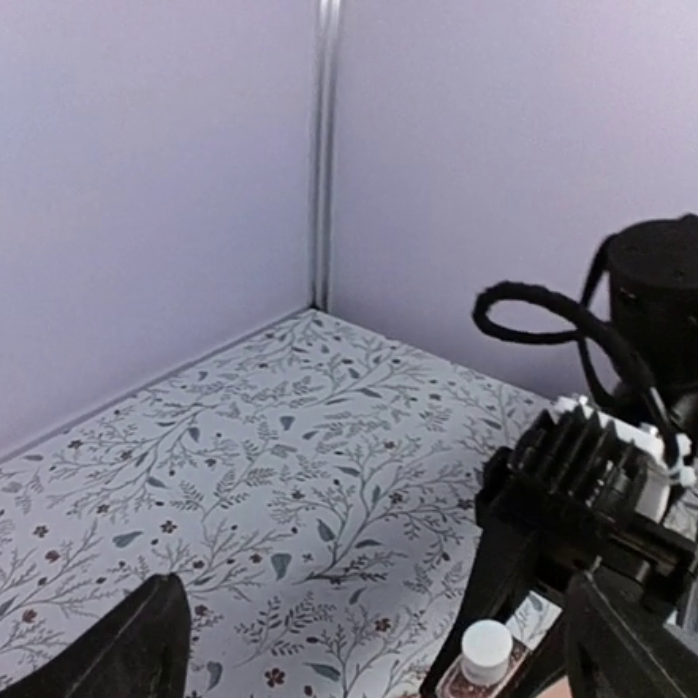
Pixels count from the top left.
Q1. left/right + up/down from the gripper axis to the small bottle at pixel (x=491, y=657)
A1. right by 3.6cm, down by 6.7cm

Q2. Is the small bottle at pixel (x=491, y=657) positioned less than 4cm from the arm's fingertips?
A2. no

